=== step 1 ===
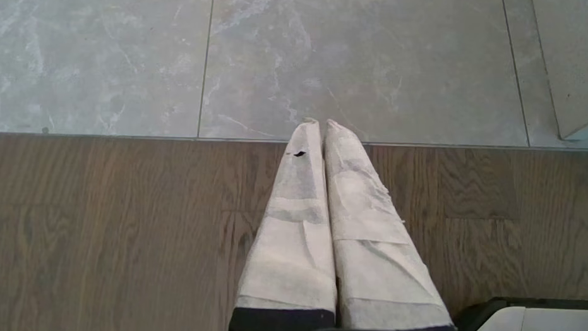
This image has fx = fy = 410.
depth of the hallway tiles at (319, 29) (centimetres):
82.6
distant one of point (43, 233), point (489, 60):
point (489, 60)
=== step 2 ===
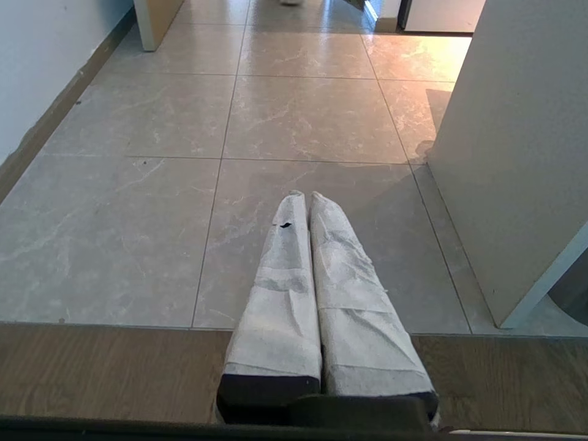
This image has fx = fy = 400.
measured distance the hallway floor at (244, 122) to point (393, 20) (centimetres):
120.3
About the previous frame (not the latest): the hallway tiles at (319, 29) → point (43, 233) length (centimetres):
63.4
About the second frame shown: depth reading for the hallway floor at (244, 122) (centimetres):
144.0
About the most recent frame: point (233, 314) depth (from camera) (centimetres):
86.6
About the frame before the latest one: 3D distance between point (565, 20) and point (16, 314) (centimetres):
107.4
